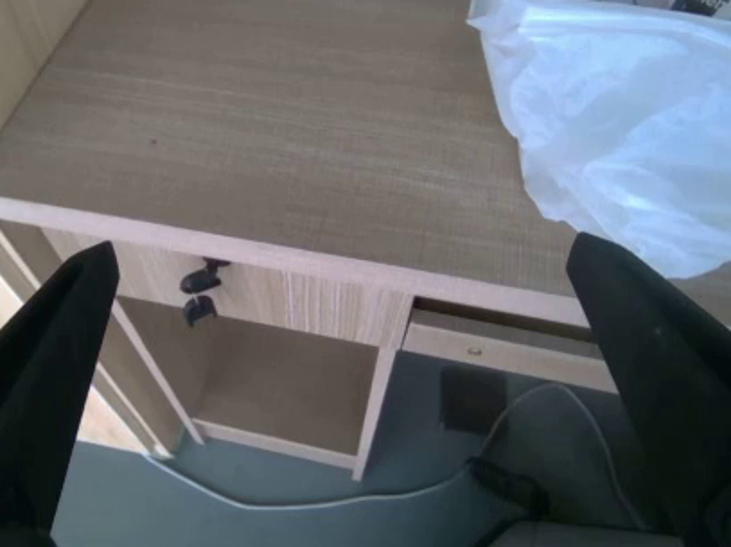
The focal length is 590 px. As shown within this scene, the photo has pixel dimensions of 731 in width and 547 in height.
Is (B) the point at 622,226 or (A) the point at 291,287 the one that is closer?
(B) the point at 622,226

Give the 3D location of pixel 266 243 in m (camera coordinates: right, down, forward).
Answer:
(-0.062, -0.019, 0.361)

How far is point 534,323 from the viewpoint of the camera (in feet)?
1.496

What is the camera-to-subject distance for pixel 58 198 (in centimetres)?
36.4

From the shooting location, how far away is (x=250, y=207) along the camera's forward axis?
0.373 meters

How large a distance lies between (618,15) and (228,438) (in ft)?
2.643

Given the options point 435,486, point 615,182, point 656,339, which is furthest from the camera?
point 435,486

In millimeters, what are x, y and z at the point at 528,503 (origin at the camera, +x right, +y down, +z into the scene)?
(252, 360, 951)

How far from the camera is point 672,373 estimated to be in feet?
0.333

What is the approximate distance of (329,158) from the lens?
1.315 feet

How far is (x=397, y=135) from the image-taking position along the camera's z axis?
418mm

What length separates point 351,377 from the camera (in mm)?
932

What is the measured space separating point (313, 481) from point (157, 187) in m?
0.705

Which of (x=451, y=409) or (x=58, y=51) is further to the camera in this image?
(x=451, y=409)

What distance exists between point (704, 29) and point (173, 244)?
1.045 feet

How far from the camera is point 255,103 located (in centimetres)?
42.0

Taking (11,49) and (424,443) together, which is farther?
(424,443)

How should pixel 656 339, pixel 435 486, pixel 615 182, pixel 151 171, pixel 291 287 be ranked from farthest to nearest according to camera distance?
pixel 435 486
pixel 291 287
pixel 151 171
pixel 615 182
pixel 656 339

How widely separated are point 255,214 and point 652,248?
22.8 cm

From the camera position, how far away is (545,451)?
1010mm

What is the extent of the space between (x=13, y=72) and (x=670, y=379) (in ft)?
1.489

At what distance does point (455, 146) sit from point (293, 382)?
590 mm

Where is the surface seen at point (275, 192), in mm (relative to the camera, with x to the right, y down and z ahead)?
(-59, -53, 380)
